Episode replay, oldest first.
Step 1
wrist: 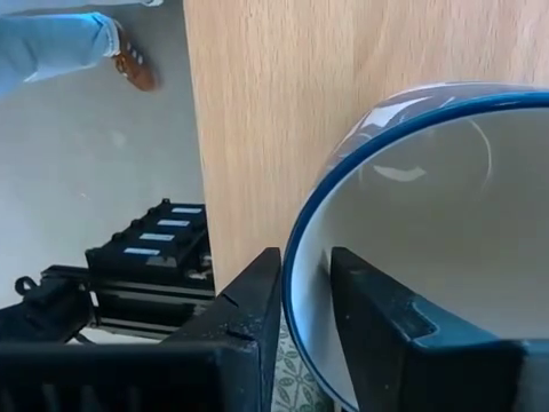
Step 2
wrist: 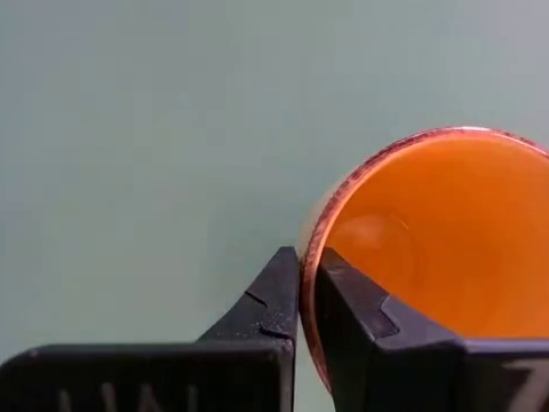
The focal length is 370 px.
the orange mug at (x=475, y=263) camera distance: 5.3in.
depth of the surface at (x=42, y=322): 9.5in.
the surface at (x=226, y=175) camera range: 9.6in.
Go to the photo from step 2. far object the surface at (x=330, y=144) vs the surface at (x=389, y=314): The surface at (x=330, y=144).
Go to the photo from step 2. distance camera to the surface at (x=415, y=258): 5.9in.
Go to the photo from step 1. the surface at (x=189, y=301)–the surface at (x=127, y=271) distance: 3.3in.
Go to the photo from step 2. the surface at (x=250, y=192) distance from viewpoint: 9.6in.
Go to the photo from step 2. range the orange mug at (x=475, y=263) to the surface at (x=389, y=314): 3.3in.
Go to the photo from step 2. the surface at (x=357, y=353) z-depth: 2.7in.
